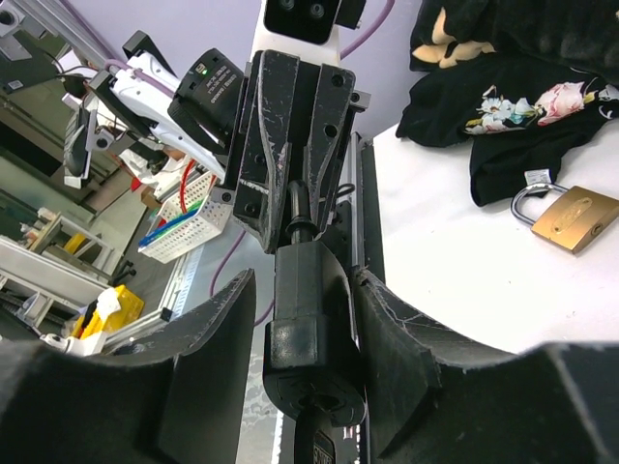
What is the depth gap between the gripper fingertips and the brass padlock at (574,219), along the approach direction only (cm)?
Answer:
The brass padlock at (574,219): 16.6 centimetres.
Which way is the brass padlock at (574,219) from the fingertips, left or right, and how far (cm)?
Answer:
Just about 27.0 centimetres to the right.
